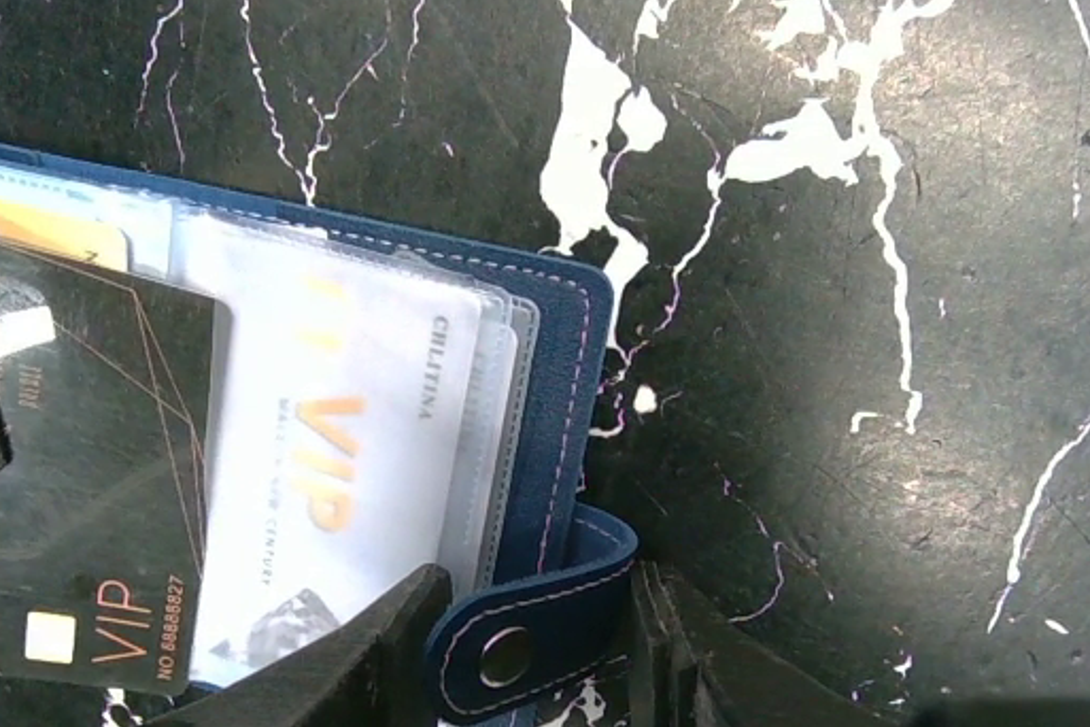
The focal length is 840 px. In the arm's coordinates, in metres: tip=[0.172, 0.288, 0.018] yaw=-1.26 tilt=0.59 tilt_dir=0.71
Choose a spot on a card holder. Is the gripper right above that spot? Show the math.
Card holder: at (534, 630)
Going straight down, the gripper lands at: (536, 578)
Gap right in the picture ≈ 0.007 m
Gap up in the picture ≈ 0.005 m (measured parallel to the ground, though from here the point appears below the landing spot)
Picture right, in the arm's axes = (cos(yaw), sin(yaw)) = (cos(-1.26), sin(-1.26)) = (0.306, -0.952)
Picture up, in the arm's axes = (-sin(yaw), cos(yaw)) = (0.952, 0.306)
Move = gap right × picture right + gap up × picture up = 0.007 × (0.306, -0.952) + 0.005 × (0.952, 0.306) = (0.007, -0.005) m
Goal = tip + move = (0.172, 0.288) + (0.007, -0.005) = (0.179, 0.283) m
Distance to move = √(0.007² + (-0.005)²) = 0.009 m
Lined up (within 0.02 m)? 0.009 < 0.02, so yes
